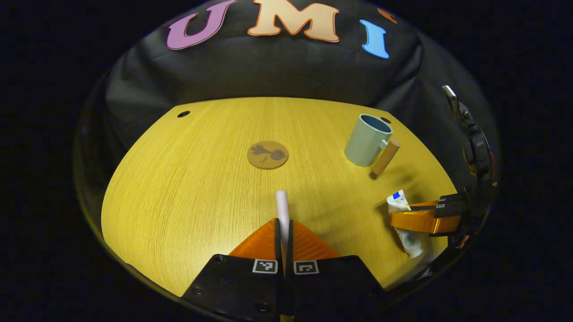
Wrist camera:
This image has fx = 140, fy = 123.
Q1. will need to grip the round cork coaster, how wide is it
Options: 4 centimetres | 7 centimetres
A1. 7 centimetres

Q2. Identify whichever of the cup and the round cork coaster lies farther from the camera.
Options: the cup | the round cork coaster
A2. the round cork coaster

